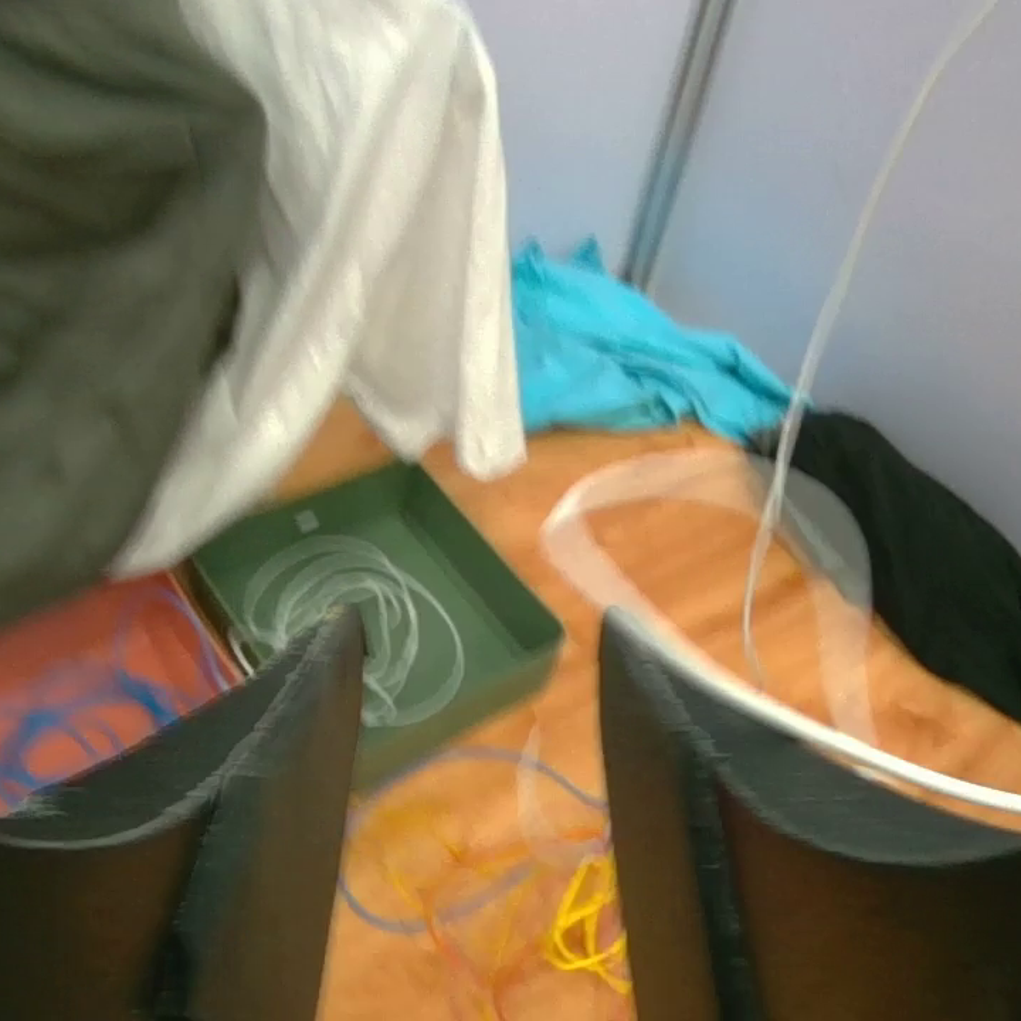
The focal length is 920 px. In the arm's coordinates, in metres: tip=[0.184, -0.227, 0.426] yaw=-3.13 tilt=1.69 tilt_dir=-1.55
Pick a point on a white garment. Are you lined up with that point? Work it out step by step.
White garment: pixel (375, 302)
Where the gripper would land if it went straight down: below the picture
Offset right in the picture ≈ -0.041 m
Offset up in the picture ≈ 0.349 m
Picture right, in the arm's axes = (cos(yaw), sin(yaw)) = (cos(-3.13), sin(-3.13)) = (-1.000, -0.012)
Picture up, in the arm's axes = (-sin(yaw), cos(yaw)) = (0.012, -1.000)
Move = offset right × picture right + offset up × picture up = -0.041 × (-1.000, -0.012) + 0.349 × (0.012, -1.000) = (0.045, -0.349) m
Target = tip + move = (0.184, -0.227) + (0.045, -0.349) = (0.229, -0.576) m
Distance to move = √(0.045² + (-0.349)²) = 0.352 m
Lined up (within 0.02 m)? 0.352 ≥ 0.02, so no
